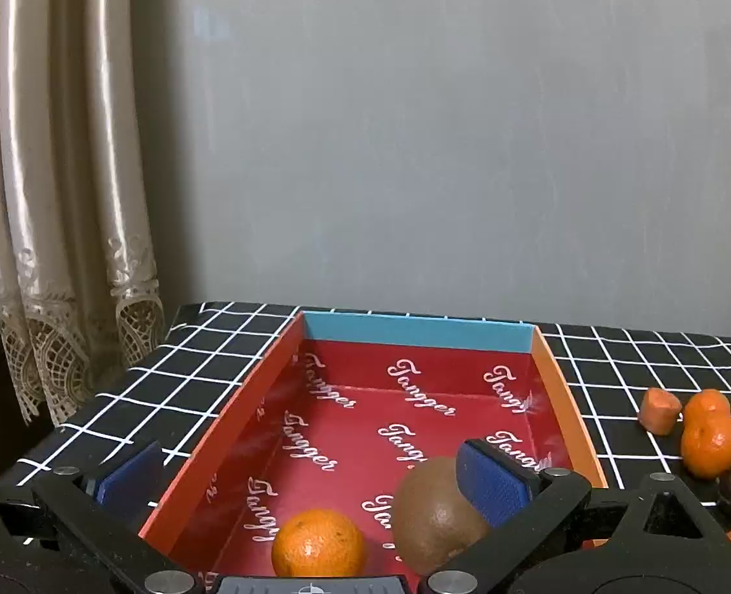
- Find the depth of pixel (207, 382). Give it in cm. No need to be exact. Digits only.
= 36
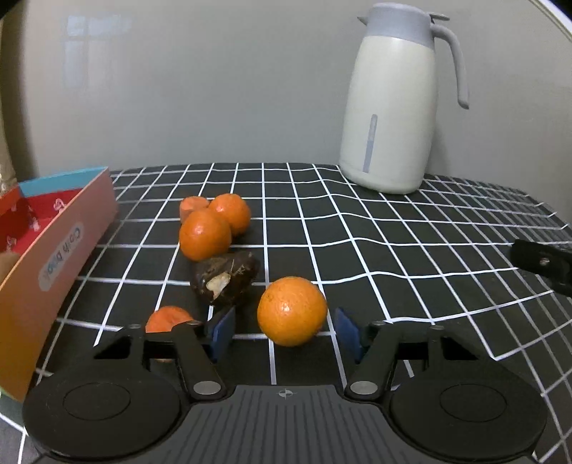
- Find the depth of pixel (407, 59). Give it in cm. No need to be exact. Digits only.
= 24
